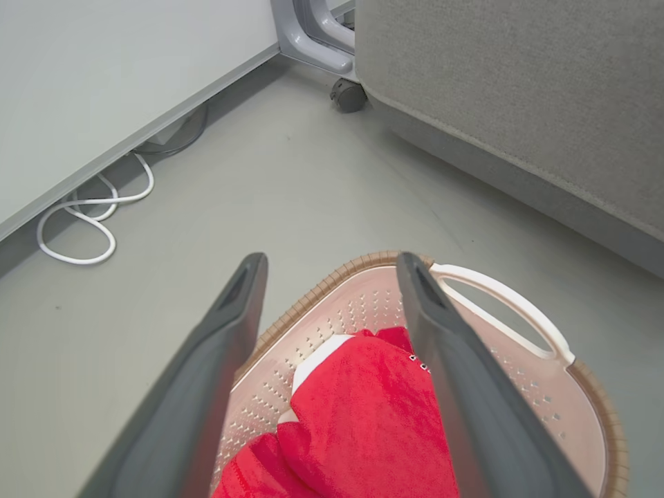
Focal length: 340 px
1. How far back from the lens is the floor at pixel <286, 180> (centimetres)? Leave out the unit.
55
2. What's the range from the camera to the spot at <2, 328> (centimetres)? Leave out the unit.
46
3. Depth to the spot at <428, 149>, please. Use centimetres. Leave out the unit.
48
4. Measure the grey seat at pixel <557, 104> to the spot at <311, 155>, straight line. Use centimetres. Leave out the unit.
37
